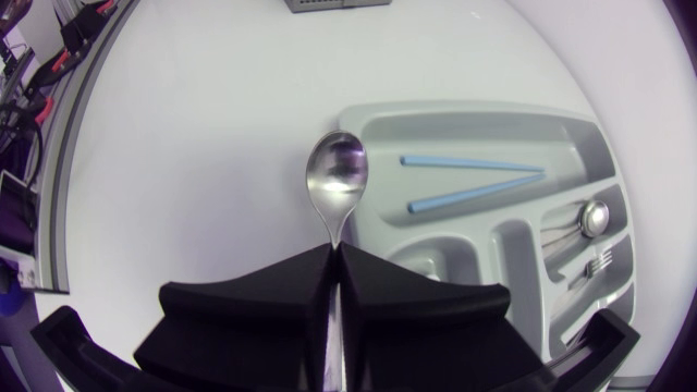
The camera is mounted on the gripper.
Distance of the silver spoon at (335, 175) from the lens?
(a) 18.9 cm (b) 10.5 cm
(b)

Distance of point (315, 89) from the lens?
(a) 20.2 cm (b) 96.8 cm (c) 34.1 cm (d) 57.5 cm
(a)

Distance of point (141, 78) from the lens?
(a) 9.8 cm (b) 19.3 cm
(b)

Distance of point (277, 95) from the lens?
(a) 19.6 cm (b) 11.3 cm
(a)

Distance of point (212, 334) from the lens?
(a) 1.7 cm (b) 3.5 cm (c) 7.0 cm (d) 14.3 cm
(b)

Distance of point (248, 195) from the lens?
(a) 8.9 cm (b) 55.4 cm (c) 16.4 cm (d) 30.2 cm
(c)

